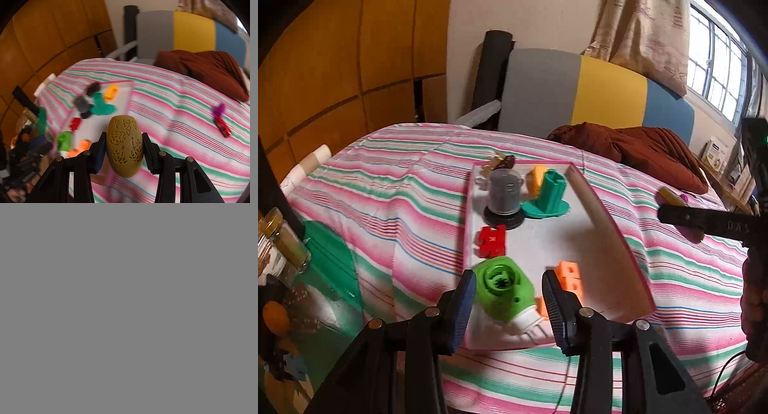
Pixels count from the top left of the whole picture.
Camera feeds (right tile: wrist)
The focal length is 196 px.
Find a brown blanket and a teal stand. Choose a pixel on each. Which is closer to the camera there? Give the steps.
Brown blanket: pixel (634, 150), depth ≈ 43.8 cm
Teal stand: pixel (550, 197), depth ≈ 24.9 cm
Depths: 24.9 < 43.8
Closer: teal stand
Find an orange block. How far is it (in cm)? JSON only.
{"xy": [569, 275], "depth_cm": 18.3}
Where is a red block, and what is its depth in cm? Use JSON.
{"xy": [490, 240], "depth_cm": 22.3}
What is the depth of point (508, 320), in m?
0.148
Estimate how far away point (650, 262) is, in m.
0.240
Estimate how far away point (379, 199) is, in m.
0.289
